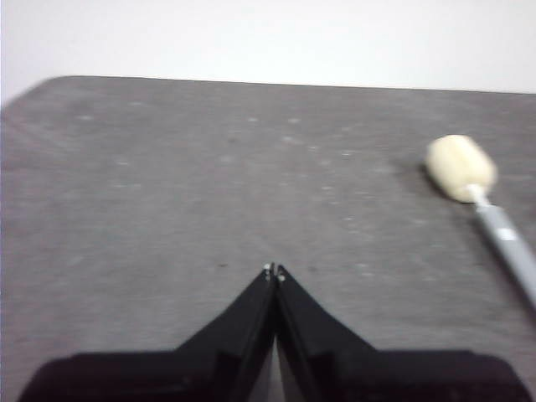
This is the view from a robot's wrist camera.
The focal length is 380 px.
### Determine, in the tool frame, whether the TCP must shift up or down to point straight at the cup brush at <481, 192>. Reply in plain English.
In the gripper frame, pointing straight at the cup brush at <481, 192> requires the gripper to move down.

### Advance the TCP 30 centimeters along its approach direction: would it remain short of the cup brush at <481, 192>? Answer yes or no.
No.

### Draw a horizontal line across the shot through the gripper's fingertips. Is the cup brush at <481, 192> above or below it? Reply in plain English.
In the shot, the cup brush at <481, 192> is above the gripper's fingertips.

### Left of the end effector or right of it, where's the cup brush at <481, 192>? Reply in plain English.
With respect to the fingers, the cup brush at <481, 192> is located on the right.

